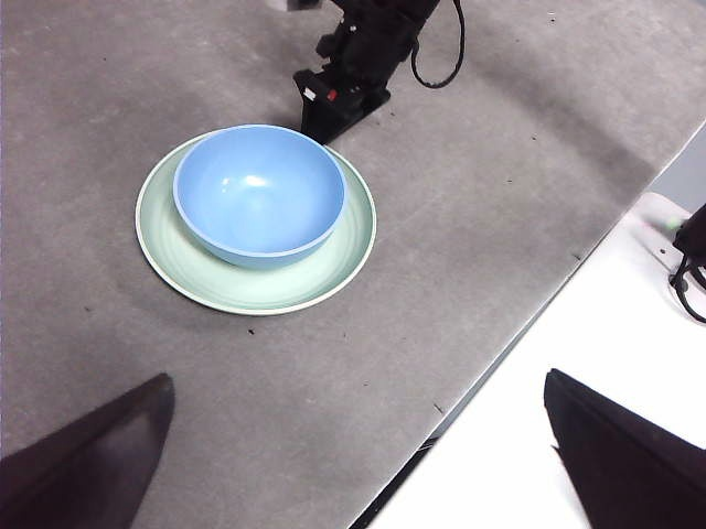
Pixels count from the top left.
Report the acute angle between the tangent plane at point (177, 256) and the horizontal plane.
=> 28 deg
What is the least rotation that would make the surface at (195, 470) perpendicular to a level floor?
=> 90 deg
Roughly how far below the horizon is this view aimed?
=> 57 deg
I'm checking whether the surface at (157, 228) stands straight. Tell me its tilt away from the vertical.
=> 40 deg
